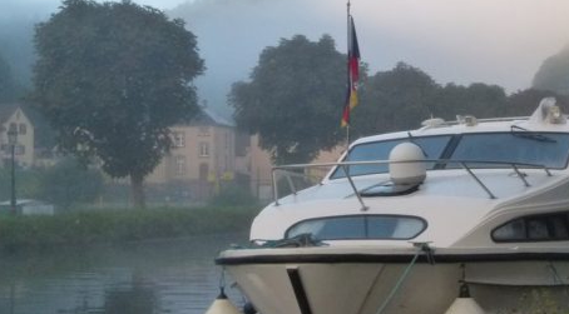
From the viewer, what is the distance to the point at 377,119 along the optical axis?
155 feet

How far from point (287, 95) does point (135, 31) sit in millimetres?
8740

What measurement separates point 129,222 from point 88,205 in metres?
21.1

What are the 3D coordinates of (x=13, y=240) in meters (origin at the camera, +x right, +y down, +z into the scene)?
(-8.32, 2.58, 35.74)

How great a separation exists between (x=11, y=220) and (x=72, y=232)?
2.85 metres

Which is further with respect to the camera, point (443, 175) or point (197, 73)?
point (197, 73)

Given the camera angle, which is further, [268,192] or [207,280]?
[268,192]

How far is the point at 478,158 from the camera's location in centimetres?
1195

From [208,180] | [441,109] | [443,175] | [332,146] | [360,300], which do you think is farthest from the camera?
[208,180]

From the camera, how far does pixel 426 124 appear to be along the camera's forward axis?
43.5 feet

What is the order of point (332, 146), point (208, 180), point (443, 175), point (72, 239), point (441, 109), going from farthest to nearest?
point (208, 180), point (332, 146), point (441, 109), point (72, 239), point (443, 175)

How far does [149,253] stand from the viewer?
33504mm

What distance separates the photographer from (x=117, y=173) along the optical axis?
51659 mm

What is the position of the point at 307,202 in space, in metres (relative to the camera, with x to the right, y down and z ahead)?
(0.23, 0.44, 11.27)

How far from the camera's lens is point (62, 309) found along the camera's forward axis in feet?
52.7

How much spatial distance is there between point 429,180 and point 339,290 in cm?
218

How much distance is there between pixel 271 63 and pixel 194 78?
16.7 feet

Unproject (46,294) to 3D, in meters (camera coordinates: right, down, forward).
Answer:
(-3.78, 2.20, 18.52)

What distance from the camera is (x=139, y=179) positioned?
53.3 meters

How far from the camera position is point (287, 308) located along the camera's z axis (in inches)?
389

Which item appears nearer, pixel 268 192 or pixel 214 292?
pixel 214 292

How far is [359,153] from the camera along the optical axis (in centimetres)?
1345

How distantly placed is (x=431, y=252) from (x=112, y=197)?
216ft
